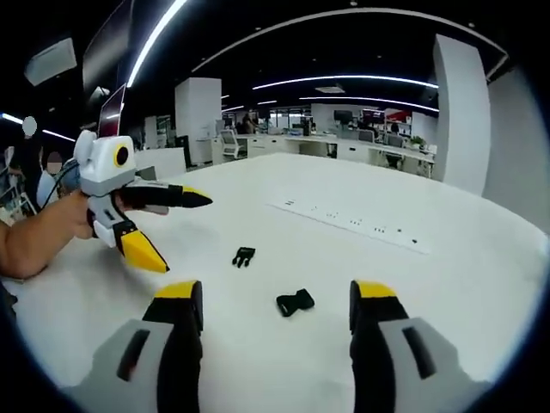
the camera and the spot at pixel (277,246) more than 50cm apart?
No.
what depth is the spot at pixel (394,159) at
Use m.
3.202
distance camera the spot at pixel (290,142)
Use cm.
274.8
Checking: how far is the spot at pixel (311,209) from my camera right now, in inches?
12.8
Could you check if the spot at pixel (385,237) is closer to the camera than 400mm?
Yes.
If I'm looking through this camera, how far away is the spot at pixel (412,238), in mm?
218
